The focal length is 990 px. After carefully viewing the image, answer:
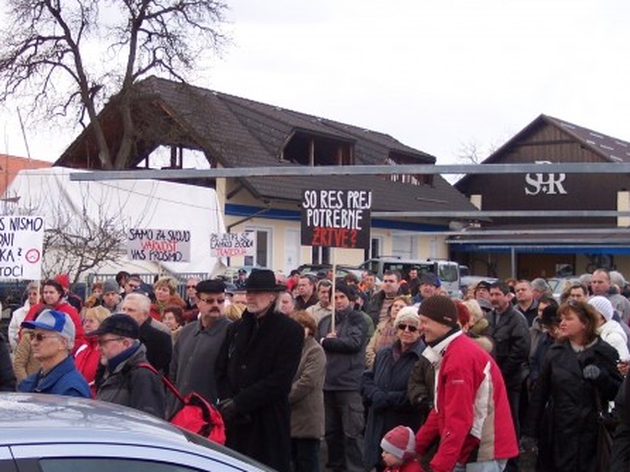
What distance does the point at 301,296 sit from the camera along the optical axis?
1269cm

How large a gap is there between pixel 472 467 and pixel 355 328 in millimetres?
3398

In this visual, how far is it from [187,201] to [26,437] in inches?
711

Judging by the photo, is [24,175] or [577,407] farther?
[24,175]

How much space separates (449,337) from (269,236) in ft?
97.4

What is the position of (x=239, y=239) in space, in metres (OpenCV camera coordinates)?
(-1.46, 0.07, 19.17)

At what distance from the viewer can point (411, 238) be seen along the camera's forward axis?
42.5 metres

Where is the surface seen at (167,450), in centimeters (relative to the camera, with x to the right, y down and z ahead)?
(-48, 70, 321)

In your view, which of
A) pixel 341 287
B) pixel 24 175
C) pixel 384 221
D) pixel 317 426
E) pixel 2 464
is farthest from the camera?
pixel 384 221

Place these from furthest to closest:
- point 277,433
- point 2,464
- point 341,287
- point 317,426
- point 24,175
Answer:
point 24,175
point 341,287
point 317,426
point 277,433
point 2,464

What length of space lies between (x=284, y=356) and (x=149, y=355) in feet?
8.35

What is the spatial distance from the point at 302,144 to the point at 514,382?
106ft

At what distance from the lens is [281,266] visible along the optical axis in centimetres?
3553

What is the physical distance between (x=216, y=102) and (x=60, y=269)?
80.1ft

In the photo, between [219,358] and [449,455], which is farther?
[219,358]

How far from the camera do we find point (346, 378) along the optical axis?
892 centimetres

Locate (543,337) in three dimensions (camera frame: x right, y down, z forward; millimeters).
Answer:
(2227, 988, 9796)

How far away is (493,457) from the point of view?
5.71 m

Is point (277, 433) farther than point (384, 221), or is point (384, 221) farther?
point (384, 221)

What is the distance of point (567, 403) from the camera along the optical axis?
264 inches

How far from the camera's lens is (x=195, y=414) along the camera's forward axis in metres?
5.66

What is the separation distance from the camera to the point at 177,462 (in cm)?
320

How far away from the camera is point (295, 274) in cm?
1725
